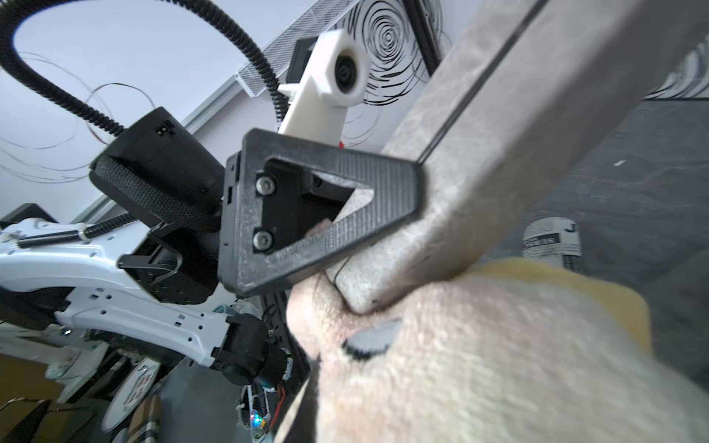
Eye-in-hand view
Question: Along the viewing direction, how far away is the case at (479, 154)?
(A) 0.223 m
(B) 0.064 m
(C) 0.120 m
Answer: B

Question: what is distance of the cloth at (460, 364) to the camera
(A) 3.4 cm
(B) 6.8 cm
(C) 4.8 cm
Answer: C

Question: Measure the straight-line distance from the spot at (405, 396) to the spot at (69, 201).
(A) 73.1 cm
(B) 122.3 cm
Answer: A

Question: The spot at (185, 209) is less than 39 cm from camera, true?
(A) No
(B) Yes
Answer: B

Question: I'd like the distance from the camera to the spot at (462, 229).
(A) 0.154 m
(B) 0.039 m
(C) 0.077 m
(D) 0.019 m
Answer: C

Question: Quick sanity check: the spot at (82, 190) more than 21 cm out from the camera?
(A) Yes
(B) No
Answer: A

